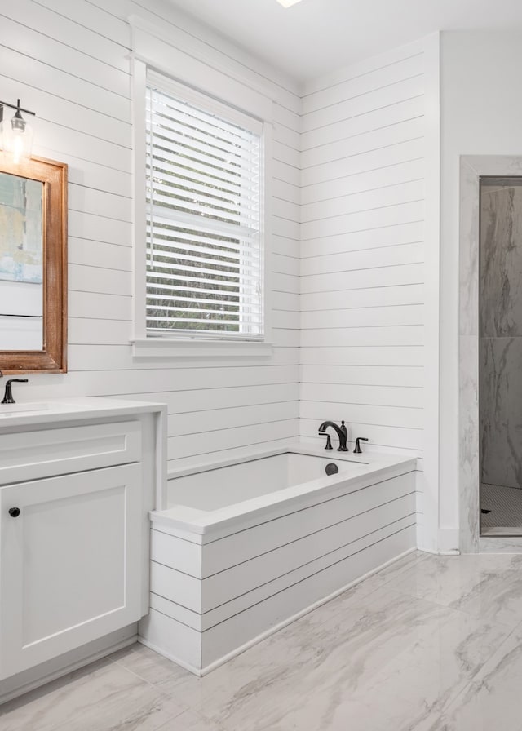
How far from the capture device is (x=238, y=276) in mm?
3215

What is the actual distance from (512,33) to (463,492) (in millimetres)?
2411

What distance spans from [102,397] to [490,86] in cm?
253

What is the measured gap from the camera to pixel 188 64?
285 centimetres

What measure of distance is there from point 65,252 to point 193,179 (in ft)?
2.93

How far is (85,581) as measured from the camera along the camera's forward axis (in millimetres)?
1858

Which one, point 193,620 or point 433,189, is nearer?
point 193,620

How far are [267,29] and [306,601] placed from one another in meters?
2.83

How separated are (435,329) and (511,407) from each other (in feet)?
4.93

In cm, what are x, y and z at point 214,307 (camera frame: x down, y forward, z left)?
(-31, 309, 25)

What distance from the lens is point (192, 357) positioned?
2.92 metres

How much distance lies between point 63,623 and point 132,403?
0.76m

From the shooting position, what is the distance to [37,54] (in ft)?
7.44

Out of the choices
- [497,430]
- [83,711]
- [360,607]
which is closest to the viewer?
[83,711]

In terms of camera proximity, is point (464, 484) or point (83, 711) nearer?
point (83, 711)

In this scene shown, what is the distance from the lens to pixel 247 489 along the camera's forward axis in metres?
3.18

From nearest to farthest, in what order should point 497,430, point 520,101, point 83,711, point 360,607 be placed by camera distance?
point 83,711
point 360,607
point 520,101
point 497,430

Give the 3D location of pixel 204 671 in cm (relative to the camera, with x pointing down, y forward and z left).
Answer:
(101, 188, 19)

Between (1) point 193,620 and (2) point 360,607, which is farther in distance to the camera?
(2) point 360,607

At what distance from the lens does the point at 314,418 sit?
3.60 meters

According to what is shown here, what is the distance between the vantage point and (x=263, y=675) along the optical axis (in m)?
1.88

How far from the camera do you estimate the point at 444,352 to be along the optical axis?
3.04 metres

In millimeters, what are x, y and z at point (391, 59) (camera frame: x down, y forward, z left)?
(-1715, 3211, -731)
